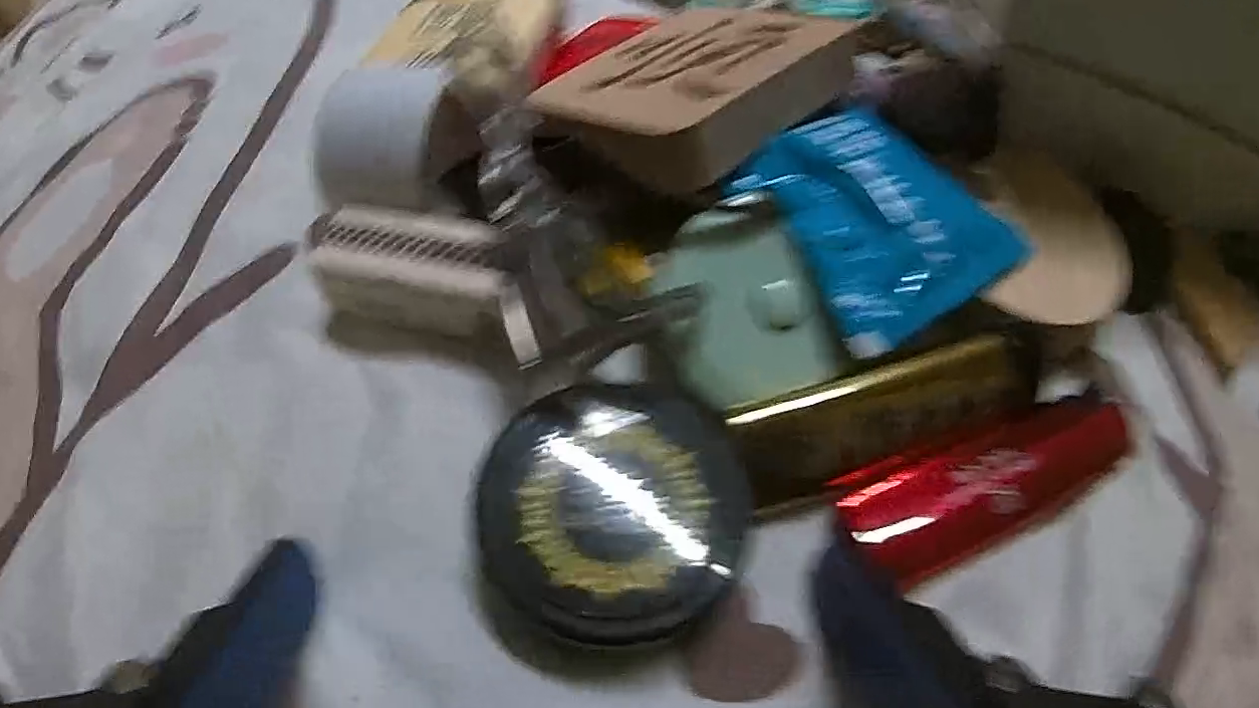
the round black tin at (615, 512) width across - 4.6 centimetres
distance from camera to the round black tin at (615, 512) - 9.7 centimetres
